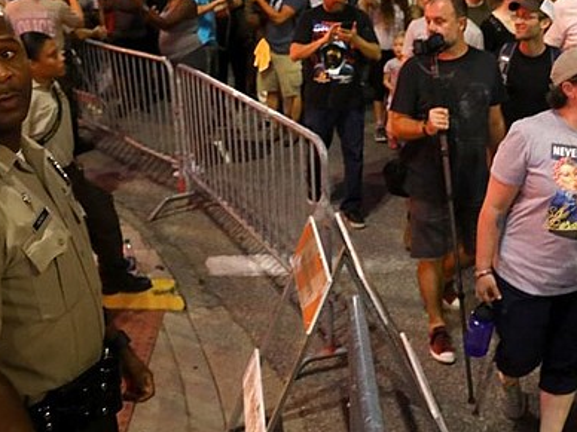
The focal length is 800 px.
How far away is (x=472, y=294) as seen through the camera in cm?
554

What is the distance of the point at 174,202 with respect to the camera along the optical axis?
7.25m

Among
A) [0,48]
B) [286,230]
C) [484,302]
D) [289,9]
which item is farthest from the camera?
[289,9]

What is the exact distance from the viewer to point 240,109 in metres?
5.99

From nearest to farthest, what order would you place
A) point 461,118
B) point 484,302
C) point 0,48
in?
point 0,48, point 484,302, point 461,118

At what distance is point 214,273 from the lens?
590cm

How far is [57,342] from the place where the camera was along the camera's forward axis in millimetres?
2080

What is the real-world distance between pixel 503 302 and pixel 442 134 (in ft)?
3.74

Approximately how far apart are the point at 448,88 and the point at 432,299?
4.12 ft

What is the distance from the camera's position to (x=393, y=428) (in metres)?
4.11

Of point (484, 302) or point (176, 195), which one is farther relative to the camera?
point (176, 195)

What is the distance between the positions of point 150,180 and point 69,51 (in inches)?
58.8

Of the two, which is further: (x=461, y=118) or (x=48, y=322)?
(x=461, y=118)

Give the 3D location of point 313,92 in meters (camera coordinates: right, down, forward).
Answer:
(0.21, -1.04, 6.64)

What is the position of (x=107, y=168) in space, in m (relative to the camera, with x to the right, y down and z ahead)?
(-1.90, -0.50, 8.38)

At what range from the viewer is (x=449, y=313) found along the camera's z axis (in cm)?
529

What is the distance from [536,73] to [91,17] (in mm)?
7910

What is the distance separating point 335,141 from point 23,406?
24.4 feet

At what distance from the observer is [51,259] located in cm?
200

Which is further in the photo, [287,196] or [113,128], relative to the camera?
[113,128]

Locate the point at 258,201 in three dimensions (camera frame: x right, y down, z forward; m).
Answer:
(-0.22, -0.11, 5.84)

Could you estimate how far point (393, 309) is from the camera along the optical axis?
5385 millimetres

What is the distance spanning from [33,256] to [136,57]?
20.6ft
